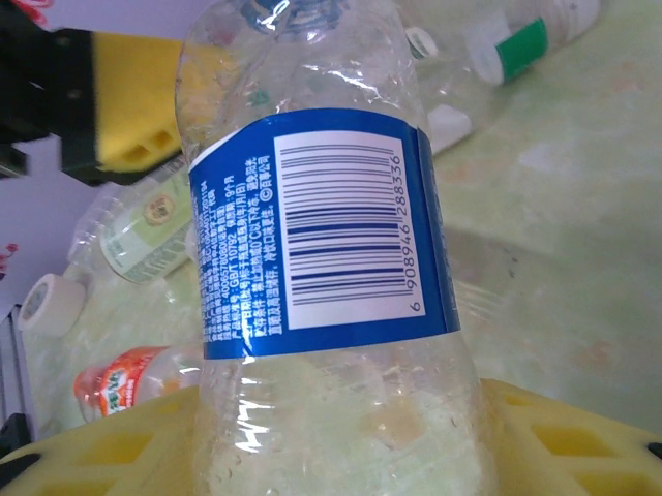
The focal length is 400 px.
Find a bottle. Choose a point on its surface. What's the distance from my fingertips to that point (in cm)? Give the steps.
Where the fingertips would meet: at (341, 406), depth ≈ 9.3 cm
Bottle: at (341, 386), depth ≈ 6.0 cm
Ahead = object depth - fingertip depth = 6.0 - 9.3 = -3.3 cm
Right of the fingertips ≈ -0.1 cm
Down from the fingertips ≈ -1.6 cm
Straight-line distance = sqrt(ahead^2 + right^2 + down^2) = sqrt((-3.3)^2 + (-0.1)^2 + (-1.6)^2) = 3.7 cm
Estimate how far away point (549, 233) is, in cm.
19.4
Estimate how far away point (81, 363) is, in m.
0.393
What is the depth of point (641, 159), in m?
0.185
